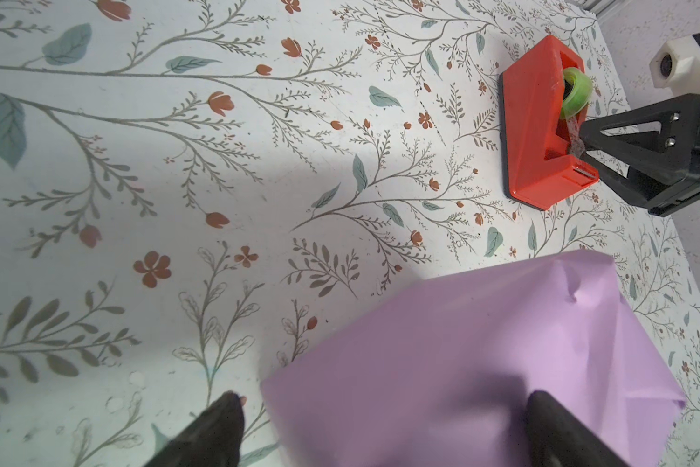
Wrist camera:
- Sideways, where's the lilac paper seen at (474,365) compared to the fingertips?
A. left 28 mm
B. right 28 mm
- B
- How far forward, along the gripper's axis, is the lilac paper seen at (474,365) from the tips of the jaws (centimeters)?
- 0.7 cm
